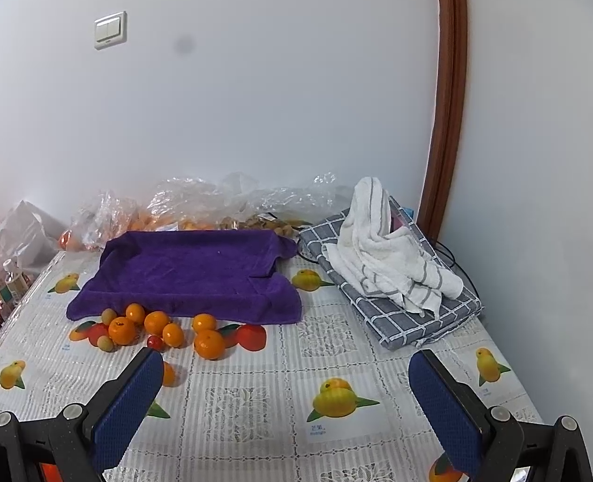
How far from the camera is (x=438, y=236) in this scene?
2.367 feet

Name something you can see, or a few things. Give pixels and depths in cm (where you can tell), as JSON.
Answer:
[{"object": "small red fruit", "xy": [154, 342]}, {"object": "grey checked cloth", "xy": [406, 328], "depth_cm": 37.3}, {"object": "purple towel-lined tray", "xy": [192, 272], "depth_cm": 50.2}]

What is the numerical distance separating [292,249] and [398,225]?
212 millimetres

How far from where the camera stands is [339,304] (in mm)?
458

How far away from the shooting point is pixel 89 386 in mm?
273

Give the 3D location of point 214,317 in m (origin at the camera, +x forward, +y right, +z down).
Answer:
(0.410, -0.122, 0.114)

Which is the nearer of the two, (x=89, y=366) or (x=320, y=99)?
(x=89, y=366)

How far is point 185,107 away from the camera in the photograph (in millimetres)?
566

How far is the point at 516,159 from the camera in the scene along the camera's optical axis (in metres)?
0.41

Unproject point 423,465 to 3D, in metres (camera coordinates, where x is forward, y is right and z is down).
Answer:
(0.218, 0.141, 0.236)

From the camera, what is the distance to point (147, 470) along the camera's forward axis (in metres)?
0.20

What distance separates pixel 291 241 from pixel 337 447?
15.79 inches

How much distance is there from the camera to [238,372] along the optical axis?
1.093 ft

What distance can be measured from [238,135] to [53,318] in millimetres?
537

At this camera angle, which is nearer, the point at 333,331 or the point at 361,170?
the point at 333,331

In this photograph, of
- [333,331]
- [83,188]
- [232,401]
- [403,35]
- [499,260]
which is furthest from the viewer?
[83,188]

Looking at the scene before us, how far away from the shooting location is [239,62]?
0.53 metres

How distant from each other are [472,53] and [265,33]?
1.537ft
